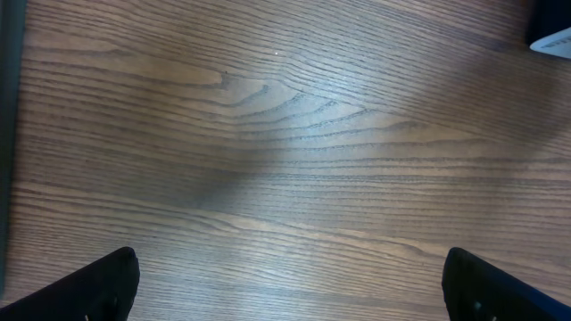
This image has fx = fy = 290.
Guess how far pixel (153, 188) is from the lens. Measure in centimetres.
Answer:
About 25.4 centimetres from the camera.
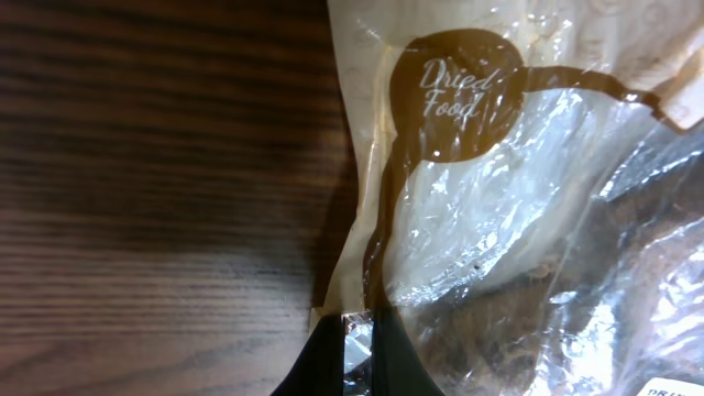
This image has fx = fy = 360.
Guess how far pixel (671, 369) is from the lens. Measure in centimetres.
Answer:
About 13.9 centimetres from the camera.
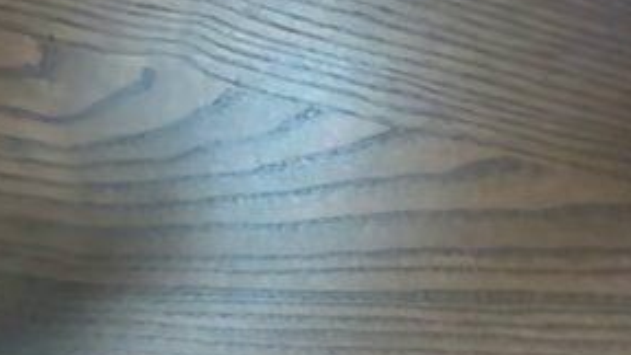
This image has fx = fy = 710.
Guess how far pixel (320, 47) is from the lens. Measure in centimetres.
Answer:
About 26.7 centimetres from the camera.
